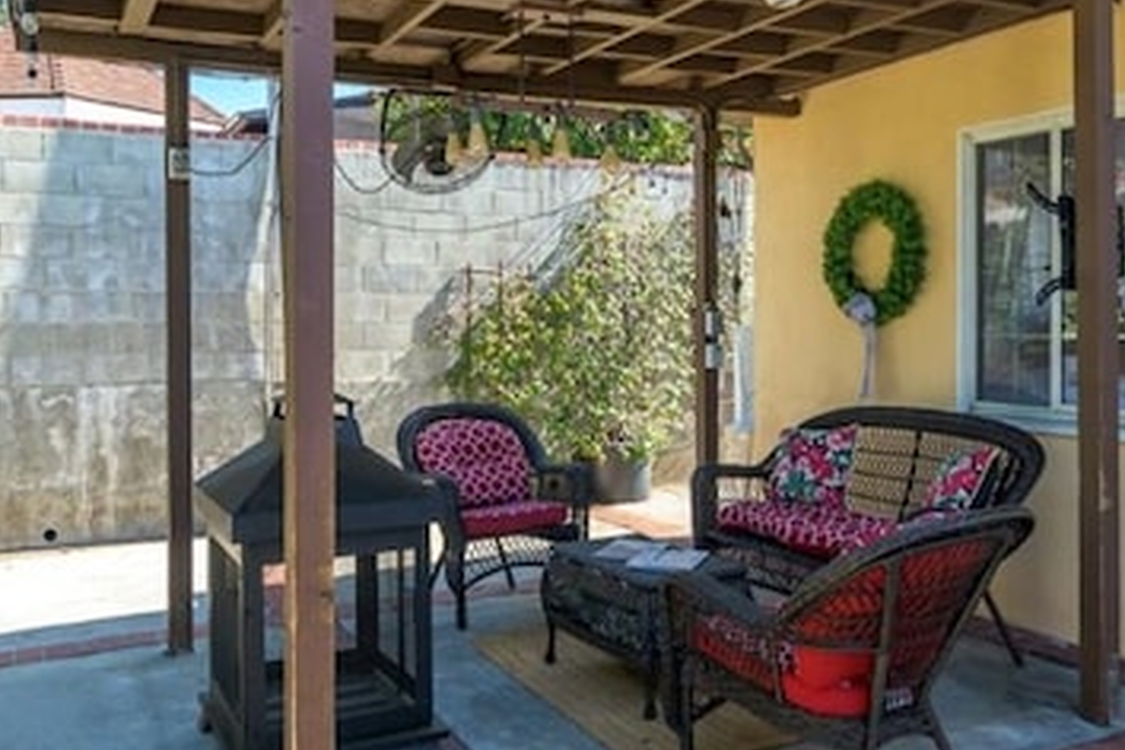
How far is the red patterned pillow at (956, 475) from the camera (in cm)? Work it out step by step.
Opposite edges: (922, 511), (999, 453)
Actual size: about 41.4 cm
Apparent size = sqrt((999 - 922)^2 + (511 - 453)^2) = 96 px
Focal length: about 1040 px
Distance = focal length * actual size / apparent size = 1040 * 41.4 / 96 = 448.5 cm
